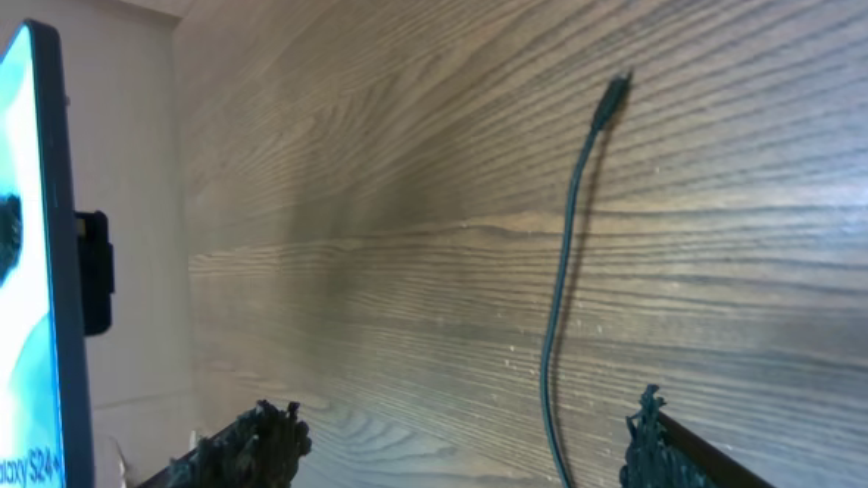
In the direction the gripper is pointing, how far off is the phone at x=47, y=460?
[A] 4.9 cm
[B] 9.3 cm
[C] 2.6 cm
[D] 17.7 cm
[C] 2.6 cm
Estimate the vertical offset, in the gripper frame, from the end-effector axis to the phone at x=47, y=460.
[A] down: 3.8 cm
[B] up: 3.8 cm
[A] down: 3.8 cm
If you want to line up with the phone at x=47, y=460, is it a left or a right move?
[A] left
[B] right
[A] left
